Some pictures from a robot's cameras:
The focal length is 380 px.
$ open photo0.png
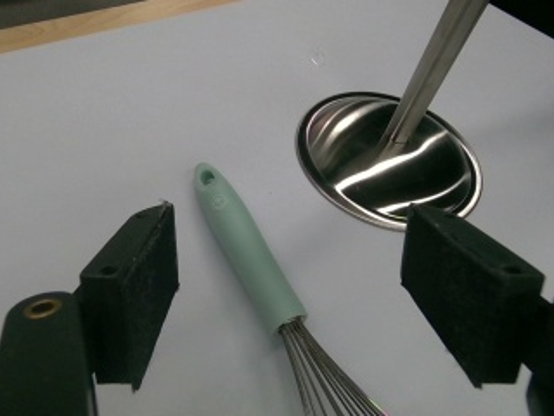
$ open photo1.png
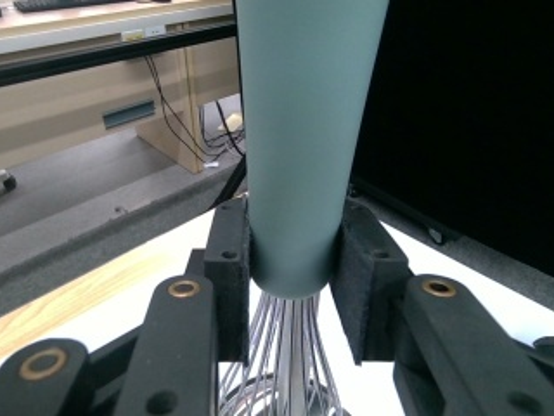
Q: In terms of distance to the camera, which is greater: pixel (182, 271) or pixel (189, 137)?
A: pixel (189, 137)
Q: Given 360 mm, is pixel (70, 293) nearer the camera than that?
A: no
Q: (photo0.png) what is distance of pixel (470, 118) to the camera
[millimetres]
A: 347 mm
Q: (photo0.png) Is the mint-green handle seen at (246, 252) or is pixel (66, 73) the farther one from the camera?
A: pixel (66, 73)
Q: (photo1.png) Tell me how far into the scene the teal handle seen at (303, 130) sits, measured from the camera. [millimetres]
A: 72 mm
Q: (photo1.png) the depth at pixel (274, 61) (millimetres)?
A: 65 mm
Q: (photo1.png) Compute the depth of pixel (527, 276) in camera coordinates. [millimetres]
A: 1407 mm
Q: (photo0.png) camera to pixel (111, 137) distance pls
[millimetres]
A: 272 mm
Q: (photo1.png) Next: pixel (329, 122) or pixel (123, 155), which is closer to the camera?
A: pixel (329, 122)
